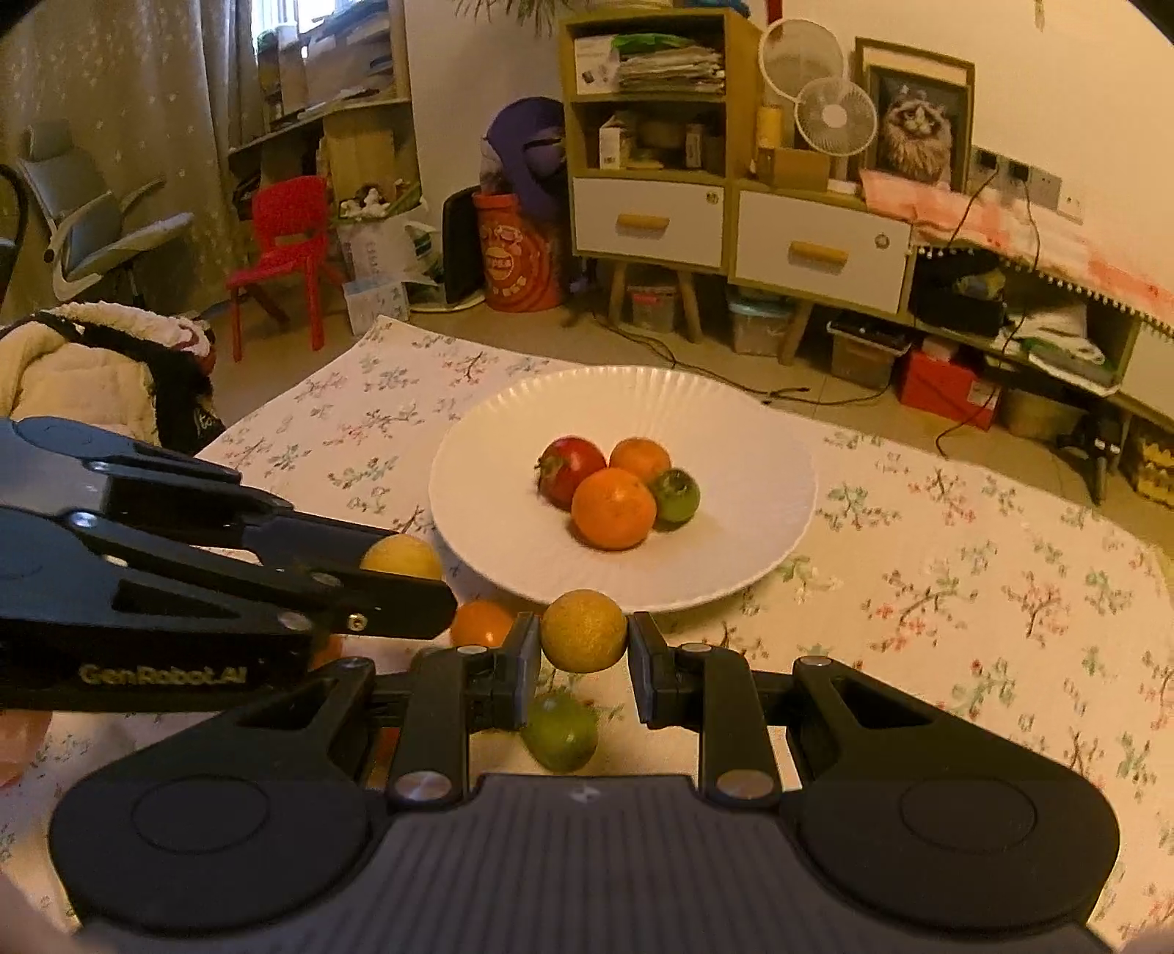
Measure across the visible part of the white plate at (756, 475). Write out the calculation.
True size ≈ 20.5 cm
Edge pixels: (431, 471), (813, 505)
Size in the image = √((813 − 431)² + (505 − 471)²) = 384 px
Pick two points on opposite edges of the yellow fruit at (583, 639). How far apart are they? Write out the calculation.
True size ≈ 2.2 cm
Edge pixels: (583, 590), (583, 672)
Size in the image = 672 − 590 = 82 px
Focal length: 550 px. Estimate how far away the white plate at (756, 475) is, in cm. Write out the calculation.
Depth = focal length × true size ÷ size in the image = 550 × 20.5 ÷ 384 = 29.4 cm
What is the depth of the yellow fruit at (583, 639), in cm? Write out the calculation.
Depth = focal length × true size ÷ size in the image = 550 × 2.2 ÷ 82 = 14.8 cm
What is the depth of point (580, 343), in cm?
128.1
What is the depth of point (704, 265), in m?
1.10
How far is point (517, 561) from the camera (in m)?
0.26
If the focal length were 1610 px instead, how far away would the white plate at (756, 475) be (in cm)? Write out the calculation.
Depth = focal length × true size ÷ size in the image = 1610 × 20.5 ÷ 384 = 86.0 cm
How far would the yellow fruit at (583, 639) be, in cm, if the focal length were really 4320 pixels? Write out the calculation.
Depth = focal length × true size ÷ size in the image = 4320 × 2.2 ÷ 82 = 115.9 cm
